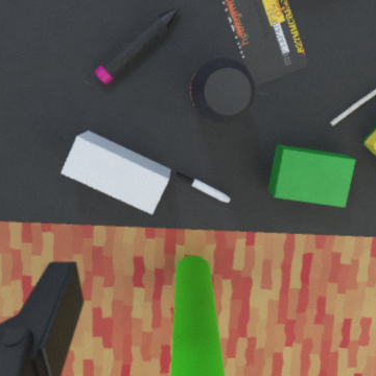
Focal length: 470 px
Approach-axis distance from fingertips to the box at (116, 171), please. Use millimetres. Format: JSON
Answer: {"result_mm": 247}
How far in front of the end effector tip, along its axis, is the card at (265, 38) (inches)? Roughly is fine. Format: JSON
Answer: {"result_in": 13}
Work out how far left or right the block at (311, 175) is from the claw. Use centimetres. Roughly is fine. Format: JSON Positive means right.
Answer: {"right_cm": 9}
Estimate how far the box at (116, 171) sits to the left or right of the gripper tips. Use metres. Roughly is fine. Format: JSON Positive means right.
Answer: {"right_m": -0.08}
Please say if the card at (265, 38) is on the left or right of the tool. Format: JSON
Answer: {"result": "right"}
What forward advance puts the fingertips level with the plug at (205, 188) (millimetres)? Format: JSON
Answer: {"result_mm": 282}
